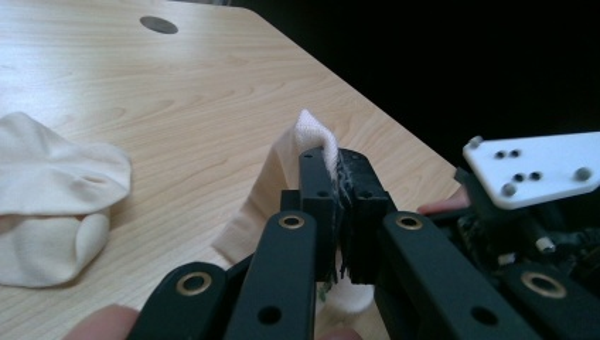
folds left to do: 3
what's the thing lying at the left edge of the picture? a crumpled cream cloth
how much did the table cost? i can't tell the table's price from a photo.
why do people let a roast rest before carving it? resting lets the juices settle back into the meat so it stays moist when you slice it.
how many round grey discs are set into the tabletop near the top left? just one
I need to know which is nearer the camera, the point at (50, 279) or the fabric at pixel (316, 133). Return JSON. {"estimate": "fabric at pixel (316, 133)"}
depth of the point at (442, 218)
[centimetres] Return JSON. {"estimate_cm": 20.5}
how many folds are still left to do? there are 3 folds left to do.
